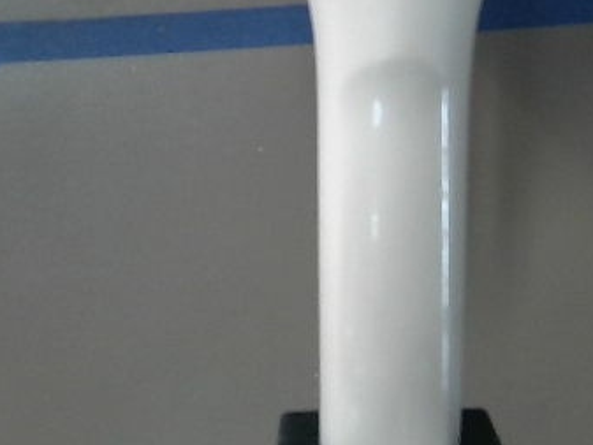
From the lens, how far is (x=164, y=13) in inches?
7.12

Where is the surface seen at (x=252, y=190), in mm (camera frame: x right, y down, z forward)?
(-11, -8, 209)

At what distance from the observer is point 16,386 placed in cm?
24.5

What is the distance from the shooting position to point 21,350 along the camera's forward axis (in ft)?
0.780

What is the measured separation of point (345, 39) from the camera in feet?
0.387

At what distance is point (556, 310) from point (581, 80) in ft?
0.245

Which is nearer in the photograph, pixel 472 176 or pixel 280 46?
pixel 280 46

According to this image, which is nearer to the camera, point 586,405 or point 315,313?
point 315,313

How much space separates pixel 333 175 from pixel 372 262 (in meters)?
0.015

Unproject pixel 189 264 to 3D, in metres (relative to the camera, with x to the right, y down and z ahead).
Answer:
(-0.029, 0.011, 0.223)

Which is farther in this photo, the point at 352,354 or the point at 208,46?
the point at 208,46

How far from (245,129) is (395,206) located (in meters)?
0.084

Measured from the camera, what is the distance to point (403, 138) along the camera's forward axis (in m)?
0.120

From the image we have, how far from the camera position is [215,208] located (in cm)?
21.2

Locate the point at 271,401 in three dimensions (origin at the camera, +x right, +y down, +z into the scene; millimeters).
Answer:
(-7, 55, 254)

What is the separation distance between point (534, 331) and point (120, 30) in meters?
0.146

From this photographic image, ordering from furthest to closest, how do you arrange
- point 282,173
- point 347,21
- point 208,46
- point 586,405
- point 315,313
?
point 586,405 → point 315,313 → point 282,173 → point 208,46 → point 347,21

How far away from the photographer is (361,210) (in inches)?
4.90

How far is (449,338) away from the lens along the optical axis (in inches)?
5.13

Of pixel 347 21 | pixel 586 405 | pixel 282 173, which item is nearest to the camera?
pixel 347 21

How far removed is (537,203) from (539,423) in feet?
0.287

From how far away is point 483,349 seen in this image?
245mm

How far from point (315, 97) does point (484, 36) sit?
0.139 feet
